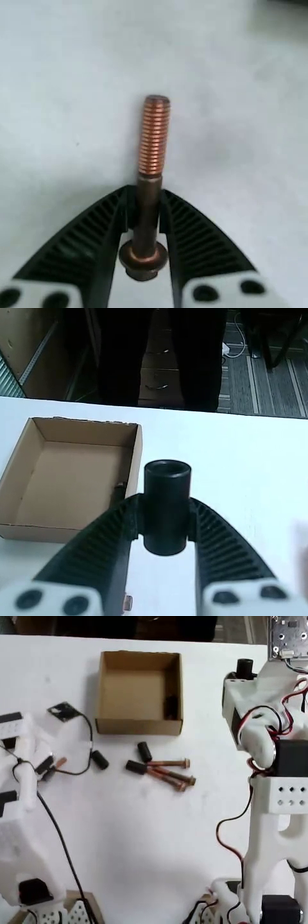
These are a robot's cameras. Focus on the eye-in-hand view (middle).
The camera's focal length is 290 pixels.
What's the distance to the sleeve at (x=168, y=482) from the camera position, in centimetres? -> 12.8 cm.
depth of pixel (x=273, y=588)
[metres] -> 0.081 m.
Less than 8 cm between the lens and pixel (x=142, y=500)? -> No.
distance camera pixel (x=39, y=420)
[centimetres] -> 39.8 cm.
